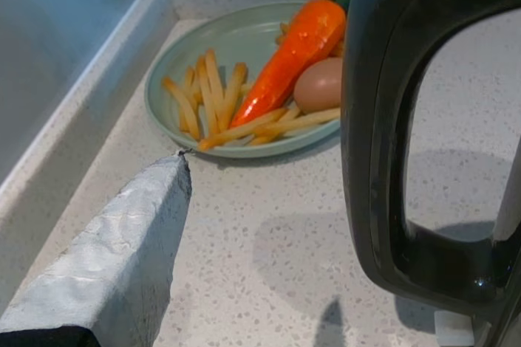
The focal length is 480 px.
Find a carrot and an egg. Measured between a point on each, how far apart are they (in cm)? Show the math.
Carrot: pixel (318, 24), depth ≈ 39.3 cm
Egg: pixel (318, 85), depth ≈ 35.7 cm
Gap across the image ≈ 5.9 cm
Depth gap = 39.3 - 35.7 = 3.6 cm
Total distance = sqrt(gap across the image^2 + depth gap^2) = sqrt(5.9^2 + 3.6^2) = 6.9 cm
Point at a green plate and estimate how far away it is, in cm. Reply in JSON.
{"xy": [239, 33], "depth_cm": 46.2}
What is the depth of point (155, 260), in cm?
10.8
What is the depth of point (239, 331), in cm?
27.8
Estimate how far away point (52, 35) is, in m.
0.36
